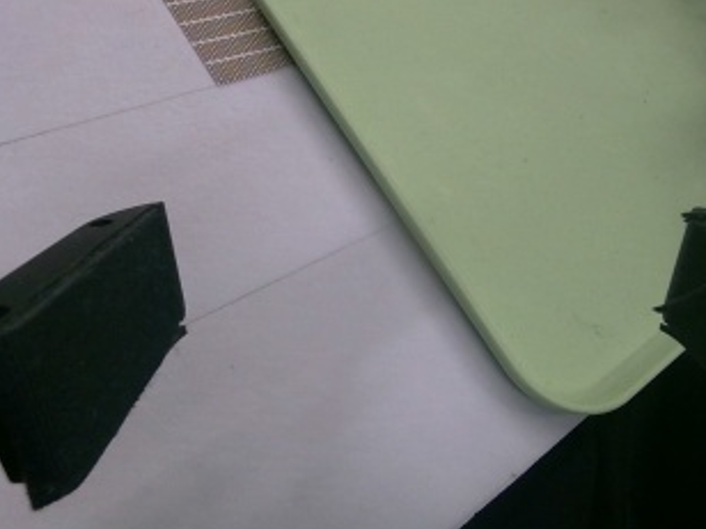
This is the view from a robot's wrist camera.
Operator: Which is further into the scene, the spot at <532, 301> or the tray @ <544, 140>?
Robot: The tray @ <544, 140>.
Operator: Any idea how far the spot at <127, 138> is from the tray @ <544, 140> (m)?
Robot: 0.189 m.
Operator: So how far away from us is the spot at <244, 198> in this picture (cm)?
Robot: 19.9 cm.
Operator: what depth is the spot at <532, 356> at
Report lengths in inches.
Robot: 7.6 in.
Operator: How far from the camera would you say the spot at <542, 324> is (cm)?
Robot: 20.0 cm.
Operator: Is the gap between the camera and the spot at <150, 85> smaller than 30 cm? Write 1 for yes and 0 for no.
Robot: 1
